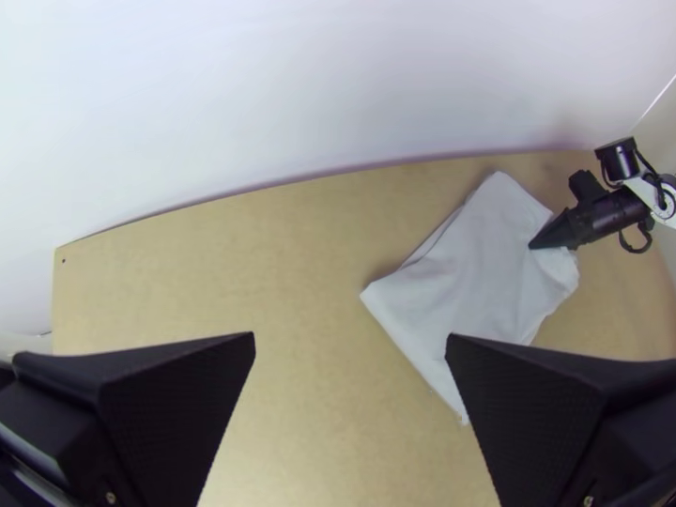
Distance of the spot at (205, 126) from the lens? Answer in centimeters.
Looks like 32.2 cm.
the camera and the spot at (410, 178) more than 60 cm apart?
No
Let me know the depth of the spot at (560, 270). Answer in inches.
Roughly 16.4 in.
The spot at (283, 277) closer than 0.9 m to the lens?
Yes
